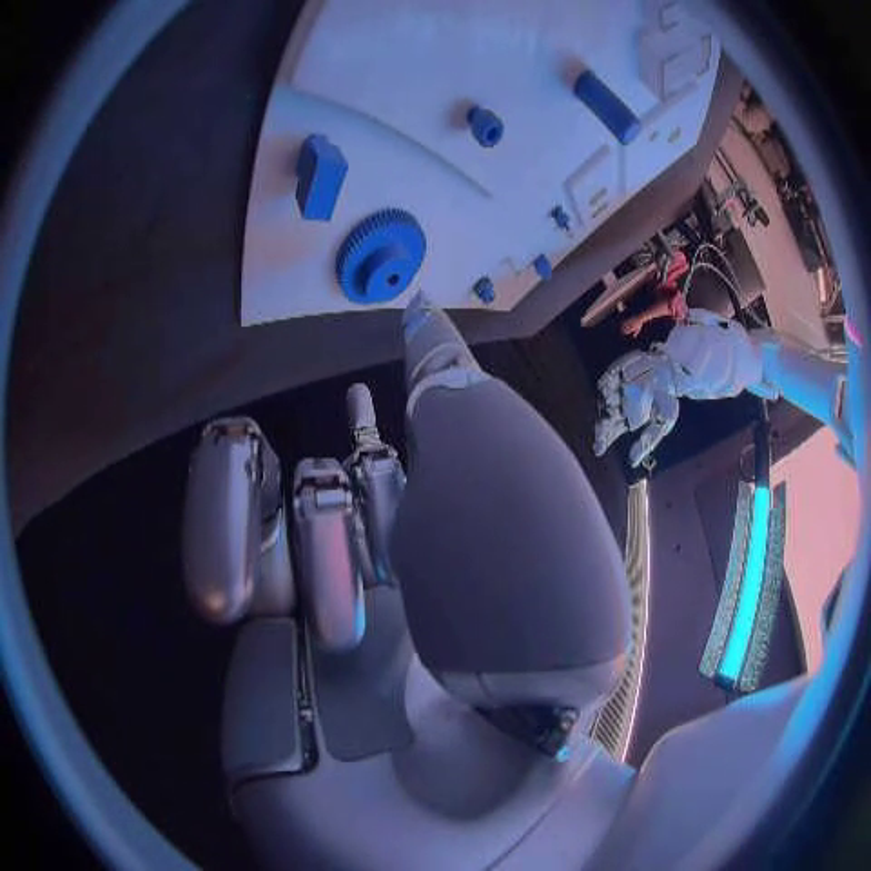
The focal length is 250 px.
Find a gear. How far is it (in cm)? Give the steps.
Pixel: (380, 258)
Endpoints: (345, 292), (416, 221)
Span in pixels = √((416 − 345)² + (292 − 221)²) = 100 px
Actual span ≈ 5.7 cm
Depth = focal length × actual span / span in pixels = 250 × 5.7 / 100 = 14.2 cm
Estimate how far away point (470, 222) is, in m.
0.165
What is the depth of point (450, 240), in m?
0.177
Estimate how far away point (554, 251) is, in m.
0.274
